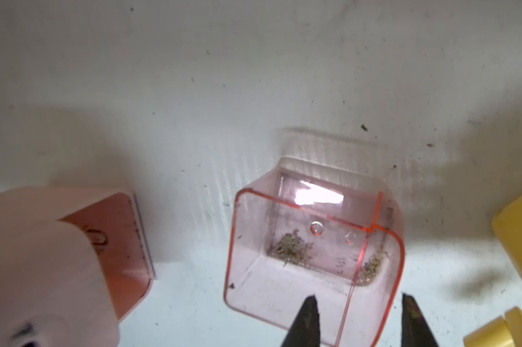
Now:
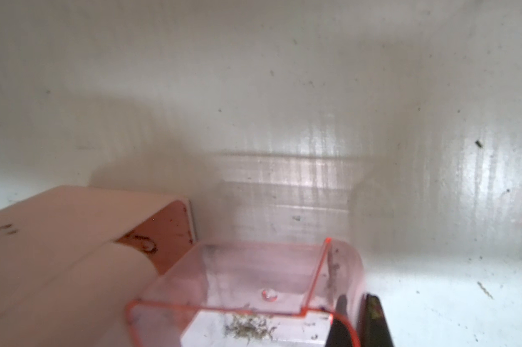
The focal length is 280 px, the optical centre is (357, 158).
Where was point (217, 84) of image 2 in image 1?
[149, 91]
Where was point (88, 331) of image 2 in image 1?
[23, 283]
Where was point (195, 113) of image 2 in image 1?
[133, 117]
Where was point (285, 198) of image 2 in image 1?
[214, 186]
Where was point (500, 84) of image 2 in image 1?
[371, 78]
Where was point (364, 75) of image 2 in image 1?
[265, 77]
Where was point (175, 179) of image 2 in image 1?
[121, 176]
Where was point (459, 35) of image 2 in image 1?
[333, 40]
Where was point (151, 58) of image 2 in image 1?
[94, 74]
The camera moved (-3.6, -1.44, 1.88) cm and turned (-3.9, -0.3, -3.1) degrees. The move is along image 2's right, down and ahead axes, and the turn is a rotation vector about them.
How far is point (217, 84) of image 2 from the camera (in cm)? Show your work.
Match in image 1: (149, 91)
Lens distortion: small
With the camera's turn undone = (149, 91) rotated by (3.9, 0.3, 3.1) degrees = (152, 59)
Disparity in x = 152 - 217 = -65 px
Pixels from centre = 152 - 357 = -205 px
Depth = (focal length · move right - pixels from centre · move ahead) / disparity = (280 · (-3.6) - (-205) · 1.88) / (-65) = (-1008 - (-385.4)) / (-65) = -622.6 / (-65) = 9.6 cm
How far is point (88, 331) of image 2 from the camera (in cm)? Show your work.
Match in image 1: (23, 283)
Lens distortion: small, but non-square pixels can throw off triangulation
Depth by eye ≈ 6.5 cm
